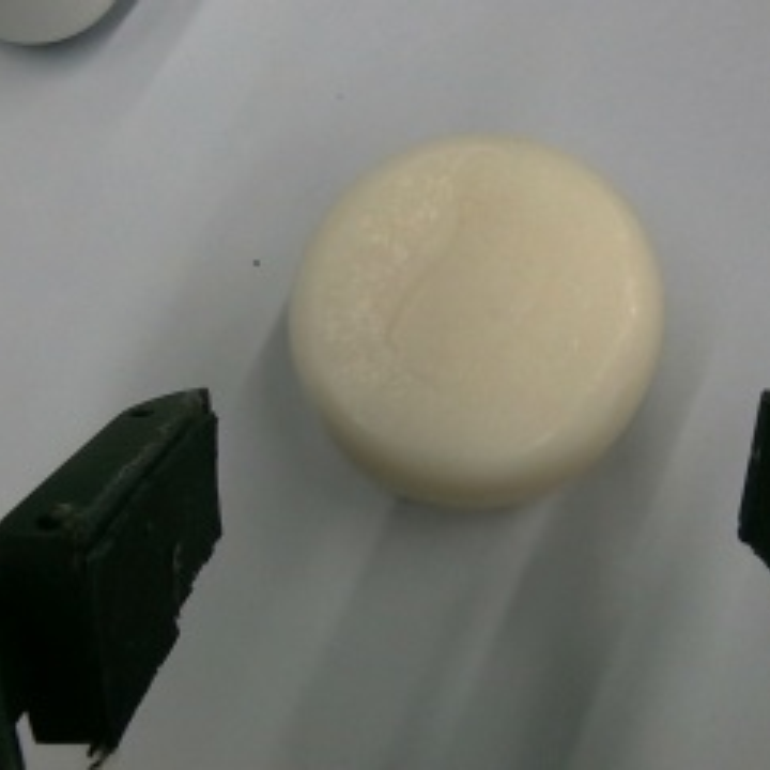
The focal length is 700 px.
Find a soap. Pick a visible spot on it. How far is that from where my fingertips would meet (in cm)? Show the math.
Where the fingertips would meet: at (479, 431), depth ≈ 11.4 cm
Soap: at (473, 316), depth ≈ 11.4 cm
Ahead = object depth - fingertip depth = 11.4 - 11.4 = 0.0 cm
Right of the fingertips ≈ -0.1 cm
Down from the fingertips ≈ -1.9 cm
Straight-line distance = √(ahead² + right² + down²) = √(0.0² + (-0.1)² + (-1.9)²) = 1.9 cm
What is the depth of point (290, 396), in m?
0.155
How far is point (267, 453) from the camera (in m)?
0.152
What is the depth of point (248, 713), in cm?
14.1
